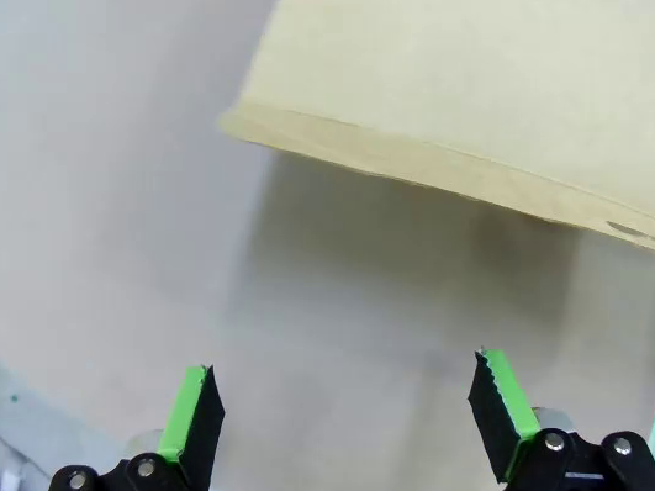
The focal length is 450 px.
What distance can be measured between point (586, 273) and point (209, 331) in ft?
0.666

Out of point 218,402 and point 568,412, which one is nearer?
point 218,402

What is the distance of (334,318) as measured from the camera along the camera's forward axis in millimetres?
212

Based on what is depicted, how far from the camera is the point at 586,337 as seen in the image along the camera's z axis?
213 mm

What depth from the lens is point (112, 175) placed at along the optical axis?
0.220 m

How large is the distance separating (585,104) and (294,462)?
20.0 cm

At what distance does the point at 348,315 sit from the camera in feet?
0.698

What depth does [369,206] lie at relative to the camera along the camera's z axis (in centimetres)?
22.1

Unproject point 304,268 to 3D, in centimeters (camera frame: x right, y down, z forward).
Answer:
(-1.1, 1.1, 21.5)

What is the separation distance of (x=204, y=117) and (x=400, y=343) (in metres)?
0.154

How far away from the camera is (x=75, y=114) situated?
0.739 feet

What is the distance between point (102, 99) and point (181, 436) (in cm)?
20.5

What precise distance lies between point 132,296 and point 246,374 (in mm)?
70

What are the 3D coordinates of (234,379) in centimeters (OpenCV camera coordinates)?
(-4.5, 6.5, 20.7)

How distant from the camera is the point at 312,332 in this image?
8.32 inches

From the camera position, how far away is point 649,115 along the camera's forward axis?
0.128 m

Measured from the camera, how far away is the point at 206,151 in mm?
223

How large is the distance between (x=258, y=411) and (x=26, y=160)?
7.73 inches

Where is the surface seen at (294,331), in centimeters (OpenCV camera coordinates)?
(-1.6, 4.1, 21.1)

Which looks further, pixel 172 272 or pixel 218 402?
pixel 172 272

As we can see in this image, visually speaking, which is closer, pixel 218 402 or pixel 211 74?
pixel 218 402
